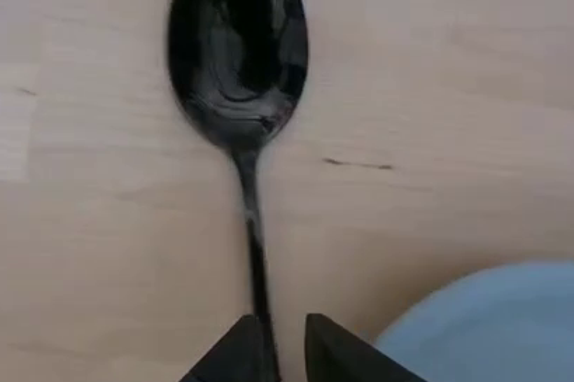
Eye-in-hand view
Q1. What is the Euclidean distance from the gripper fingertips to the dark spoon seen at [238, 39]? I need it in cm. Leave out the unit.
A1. 7.7

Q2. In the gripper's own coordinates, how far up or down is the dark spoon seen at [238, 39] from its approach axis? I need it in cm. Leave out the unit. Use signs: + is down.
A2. -6.8

